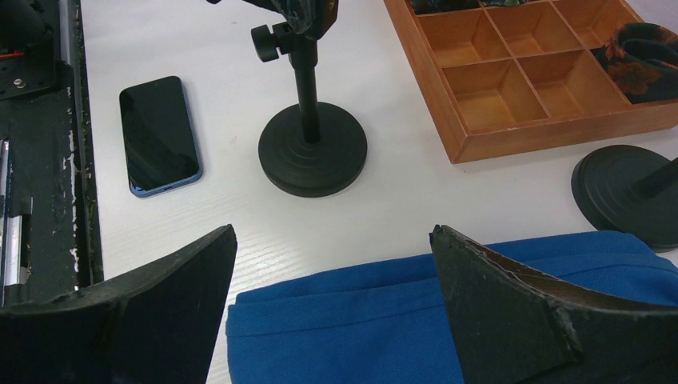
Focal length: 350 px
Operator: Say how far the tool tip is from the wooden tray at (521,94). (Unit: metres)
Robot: Distance is 0.314m.
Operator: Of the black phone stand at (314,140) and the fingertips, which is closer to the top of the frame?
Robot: The black phone stand at (314,140) is nearer the top of the frame than the fingertips.
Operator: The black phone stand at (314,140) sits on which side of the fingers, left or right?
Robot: left
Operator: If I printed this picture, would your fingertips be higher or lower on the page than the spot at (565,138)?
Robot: In the picture, the fingertips appear lower than the spot at (565,138).
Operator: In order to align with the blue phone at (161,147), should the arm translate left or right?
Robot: Confirmed: left.
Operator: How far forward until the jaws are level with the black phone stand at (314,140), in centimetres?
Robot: The black phone stand at (314,140) is 17.8cm ahead.
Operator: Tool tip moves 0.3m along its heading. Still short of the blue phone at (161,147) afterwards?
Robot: nope
